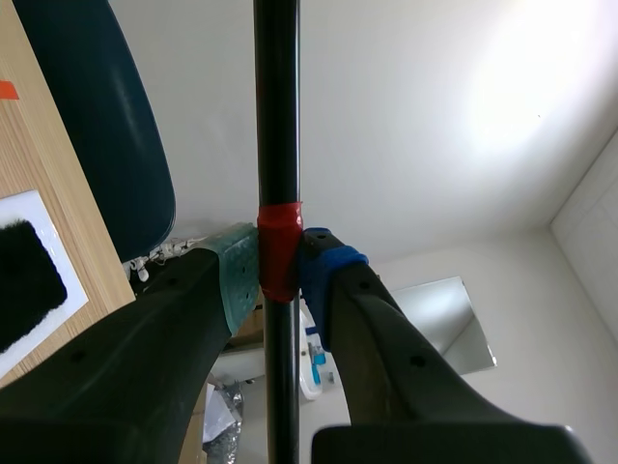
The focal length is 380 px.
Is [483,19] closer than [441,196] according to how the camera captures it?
Yes

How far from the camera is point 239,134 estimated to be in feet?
4.737

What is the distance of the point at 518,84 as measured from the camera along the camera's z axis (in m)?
1.490

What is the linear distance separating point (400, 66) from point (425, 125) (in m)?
0.341

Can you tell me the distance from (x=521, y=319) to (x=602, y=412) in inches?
23.76

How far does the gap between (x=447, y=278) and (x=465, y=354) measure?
493 mm

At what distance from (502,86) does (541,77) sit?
0.153 meters

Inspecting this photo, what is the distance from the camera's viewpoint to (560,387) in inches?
84.37

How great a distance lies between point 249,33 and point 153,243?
81.0 centimetres

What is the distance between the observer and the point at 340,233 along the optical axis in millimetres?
2227

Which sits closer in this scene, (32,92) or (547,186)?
(32,92)

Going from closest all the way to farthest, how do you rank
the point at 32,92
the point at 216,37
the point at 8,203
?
the point at 8,203 → the point at 32,92 → the point at 216,37

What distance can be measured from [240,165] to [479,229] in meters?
1.656

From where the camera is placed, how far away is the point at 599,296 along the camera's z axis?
222.6 centimetres

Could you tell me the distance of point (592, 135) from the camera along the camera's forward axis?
1825 millimetres

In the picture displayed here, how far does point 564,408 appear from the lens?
6.867 feet

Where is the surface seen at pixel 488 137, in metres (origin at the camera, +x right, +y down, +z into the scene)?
(0.794, -0.422, 1.720)

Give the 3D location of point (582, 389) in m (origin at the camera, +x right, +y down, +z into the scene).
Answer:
(1.525, 0.907, 2.119)

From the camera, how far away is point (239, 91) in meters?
1.292

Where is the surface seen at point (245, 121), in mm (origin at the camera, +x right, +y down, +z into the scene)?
(-256, -401, 1396)

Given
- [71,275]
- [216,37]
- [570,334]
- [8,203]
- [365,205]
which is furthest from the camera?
[570,334]

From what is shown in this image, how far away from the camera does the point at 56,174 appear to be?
46.8 centimetres

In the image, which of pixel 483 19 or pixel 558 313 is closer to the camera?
pixel 483 19
